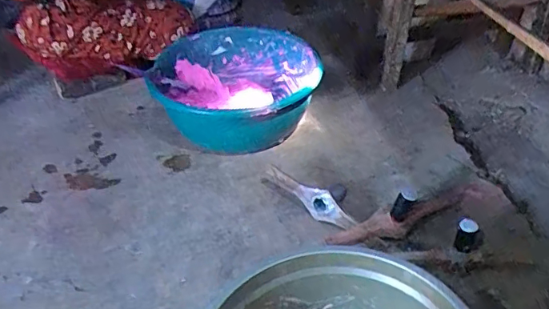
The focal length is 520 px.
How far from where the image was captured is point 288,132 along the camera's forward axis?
142.2 cm

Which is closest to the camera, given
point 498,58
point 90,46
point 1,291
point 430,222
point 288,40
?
point 1,291

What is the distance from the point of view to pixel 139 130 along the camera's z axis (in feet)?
4.488

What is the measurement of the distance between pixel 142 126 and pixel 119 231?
1.163 feet

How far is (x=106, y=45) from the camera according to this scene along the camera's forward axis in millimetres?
1360

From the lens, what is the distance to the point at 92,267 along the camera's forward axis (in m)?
1.031

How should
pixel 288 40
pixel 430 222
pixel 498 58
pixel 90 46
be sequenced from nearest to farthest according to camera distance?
pixel 430 222 < pixel 90 46 < pixel 288 40 < pixel 498 58

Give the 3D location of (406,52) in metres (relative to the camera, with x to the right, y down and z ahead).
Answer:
(0.412, -0.317, 1.603)

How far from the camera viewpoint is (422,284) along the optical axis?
804 mm

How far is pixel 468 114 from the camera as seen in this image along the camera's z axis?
5.198ft

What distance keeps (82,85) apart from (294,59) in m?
0.612

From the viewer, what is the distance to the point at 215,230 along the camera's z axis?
1.117 meters

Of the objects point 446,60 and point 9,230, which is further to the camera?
point 446,60

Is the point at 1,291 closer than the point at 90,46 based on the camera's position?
Yes

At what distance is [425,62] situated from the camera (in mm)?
1820

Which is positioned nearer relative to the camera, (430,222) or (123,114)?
(430,222)

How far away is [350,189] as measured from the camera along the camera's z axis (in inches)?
46.60

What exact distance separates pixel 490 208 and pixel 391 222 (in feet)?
0.857

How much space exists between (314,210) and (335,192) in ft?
0.233

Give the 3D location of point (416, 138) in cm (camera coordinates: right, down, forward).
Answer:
(38.5, -4.2, 139.6)

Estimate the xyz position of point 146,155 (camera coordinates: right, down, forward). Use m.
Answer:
(-0.325, 0.003, 1.312)

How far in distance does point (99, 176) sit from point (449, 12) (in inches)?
44.01

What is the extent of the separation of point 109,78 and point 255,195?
562 mm
